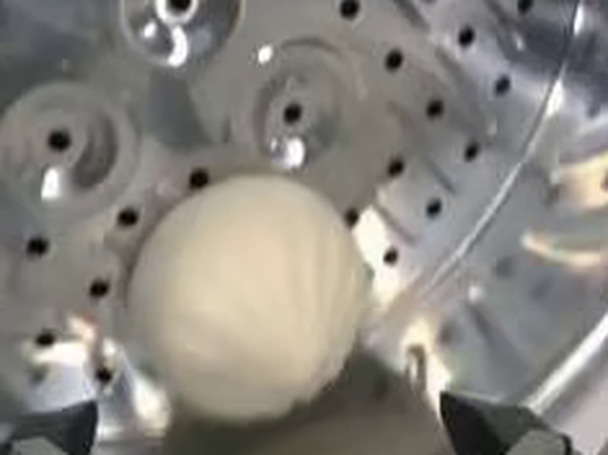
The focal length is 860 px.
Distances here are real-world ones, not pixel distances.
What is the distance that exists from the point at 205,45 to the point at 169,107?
0.020 meters

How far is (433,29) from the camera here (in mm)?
272

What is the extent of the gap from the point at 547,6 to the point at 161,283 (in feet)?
0.526

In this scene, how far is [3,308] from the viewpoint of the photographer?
9.39 inches

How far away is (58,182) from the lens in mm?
231

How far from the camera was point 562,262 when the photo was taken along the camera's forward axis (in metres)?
0.277

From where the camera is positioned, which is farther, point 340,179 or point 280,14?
point 340,179

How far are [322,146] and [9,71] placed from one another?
3.87 inches

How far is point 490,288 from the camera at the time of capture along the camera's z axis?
0.290 m

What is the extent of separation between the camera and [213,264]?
0.738ft

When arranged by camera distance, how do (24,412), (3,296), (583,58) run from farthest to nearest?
(583,58) → (24,412) → (3,296)

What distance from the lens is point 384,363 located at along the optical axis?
0.280 metres

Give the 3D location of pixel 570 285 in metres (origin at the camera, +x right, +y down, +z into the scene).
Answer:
(0.081, 0.018, 0.270)

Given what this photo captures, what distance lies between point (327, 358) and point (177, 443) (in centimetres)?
6.6

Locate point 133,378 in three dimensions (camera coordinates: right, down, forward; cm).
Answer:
(-5.6, 4.9, 27.3)

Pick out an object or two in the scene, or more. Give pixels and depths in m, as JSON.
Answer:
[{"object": "bun", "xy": [247, 296], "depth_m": 0.225}]

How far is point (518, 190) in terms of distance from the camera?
1.003ft

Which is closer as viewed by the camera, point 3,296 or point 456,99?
point 3,296
